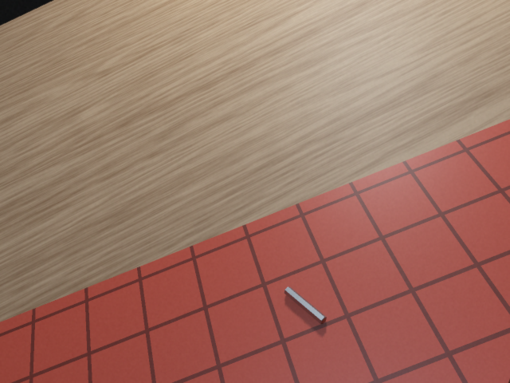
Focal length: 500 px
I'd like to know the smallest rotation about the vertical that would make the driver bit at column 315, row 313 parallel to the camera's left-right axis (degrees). about 48 deg
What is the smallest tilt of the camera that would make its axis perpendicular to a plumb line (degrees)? about 48 deg
